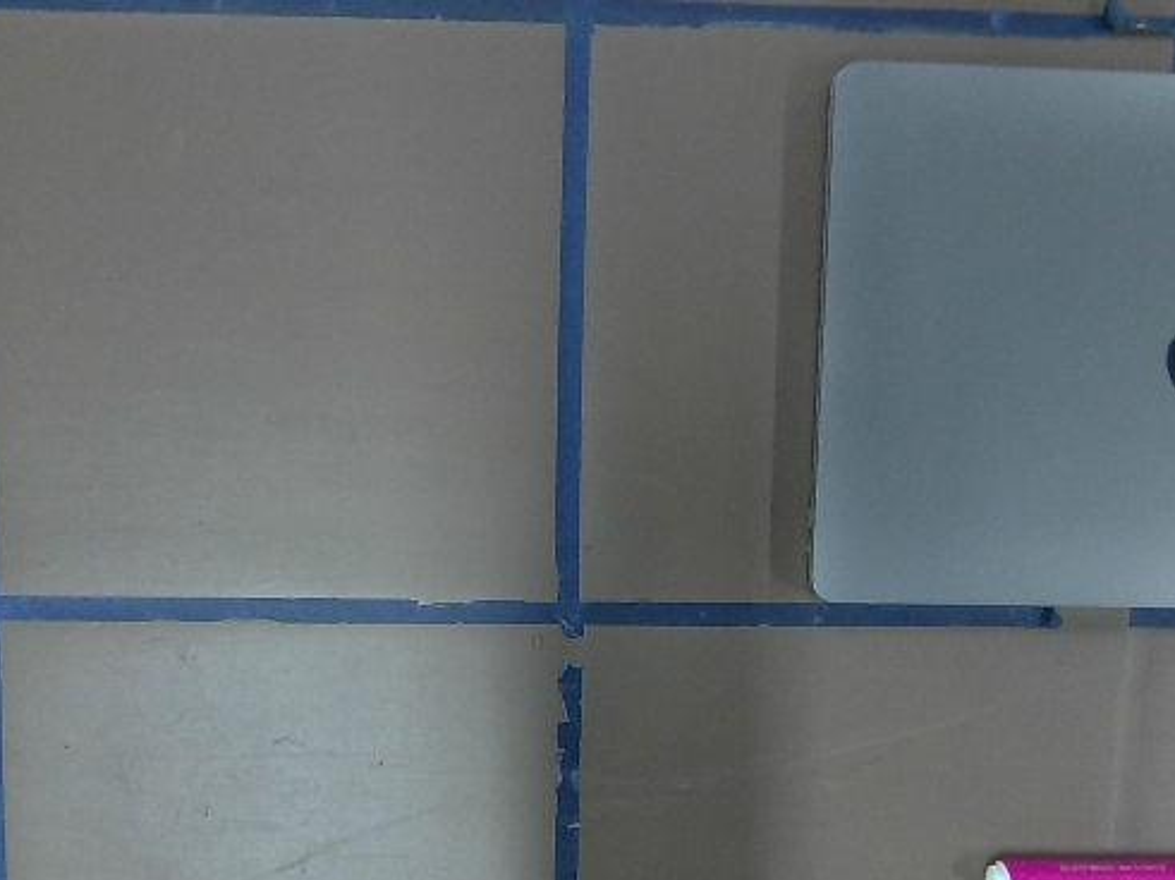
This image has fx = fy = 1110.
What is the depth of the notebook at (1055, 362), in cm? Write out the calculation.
True size ≈ 21.3 cm
Edge pixels: (1048, 605), (1064, 70)
Size in pixels = √((1064 − 1048)² + (605 − 70)²) = 535 px
Distance = focal length × true size / size in pixels = 1110 × 21.3 / 535 = 44.2 cm
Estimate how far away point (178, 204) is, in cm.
43.3
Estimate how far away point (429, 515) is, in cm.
45.0
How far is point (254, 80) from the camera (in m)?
0.429
